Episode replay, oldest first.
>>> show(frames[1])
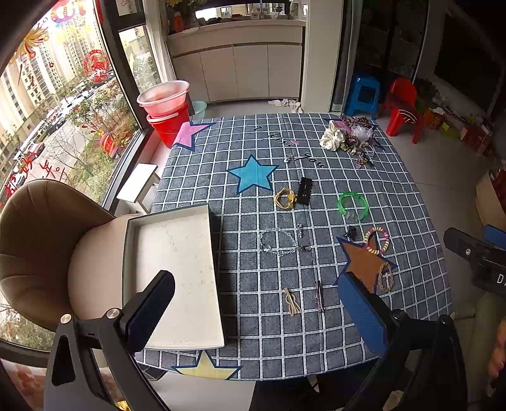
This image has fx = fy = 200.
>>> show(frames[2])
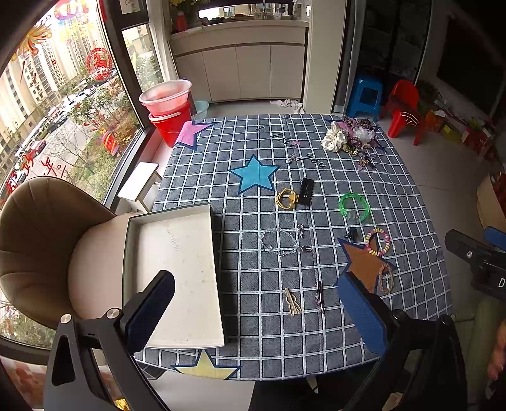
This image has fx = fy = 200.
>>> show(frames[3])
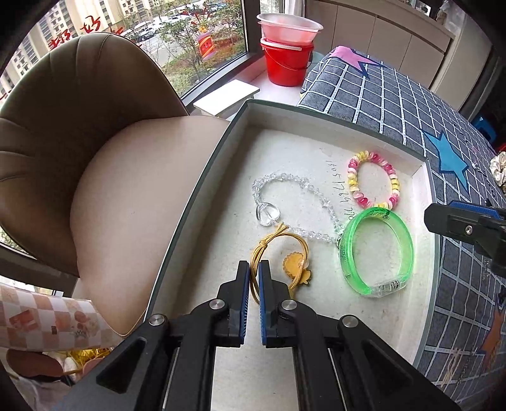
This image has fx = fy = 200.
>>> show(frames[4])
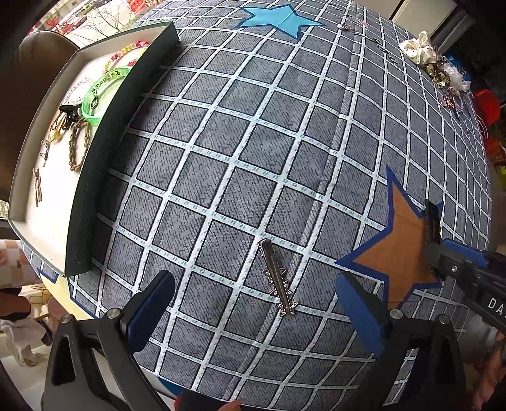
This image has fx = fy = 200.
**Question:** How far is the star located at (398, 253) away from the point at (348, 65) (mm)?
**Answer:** roughly 217 mm

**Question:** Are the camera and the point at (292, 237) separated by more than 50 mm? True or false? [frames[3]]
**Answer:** true

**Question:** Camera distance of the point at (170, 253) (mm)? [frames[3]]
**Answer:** roughly 115 mm

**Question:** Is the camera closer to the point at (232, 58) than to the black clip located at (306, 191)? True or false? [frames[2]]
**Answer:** false

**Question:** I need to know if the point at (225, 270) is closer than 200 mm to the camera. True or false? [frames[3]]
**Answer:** true

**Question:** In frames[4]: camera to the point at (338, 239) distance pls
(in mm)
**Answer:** roughly 144 mm

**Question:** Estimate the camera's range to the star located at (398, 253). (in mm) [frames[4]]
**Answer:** roughly 146 mm

